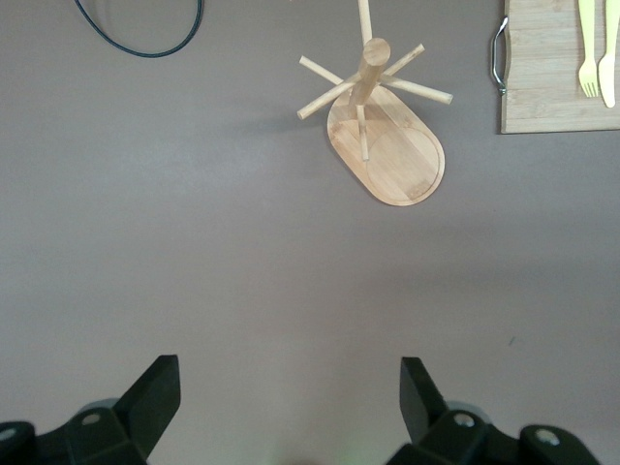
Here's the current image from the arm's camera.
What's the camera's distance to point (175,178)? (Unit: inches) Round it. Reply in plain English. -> Point (175,178) lies at roughly 25 inches from the camera.
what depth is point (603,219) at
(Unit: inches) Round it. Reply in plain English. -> The estimated depth of point (603,219) from the camera is 25 inches.
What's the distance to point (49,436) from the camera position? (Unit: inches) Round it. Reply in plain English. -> The range from the camera to point (49,436) is 4 inches.
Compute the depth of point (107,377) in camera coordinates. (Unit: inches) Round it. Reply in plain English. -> Measured from the camera, point (107,377) is 27 inches away.
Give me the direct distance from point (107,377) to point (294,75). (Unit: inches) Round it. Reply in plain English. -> The distance from point (107,377) to point (294,75) is 25 inches.
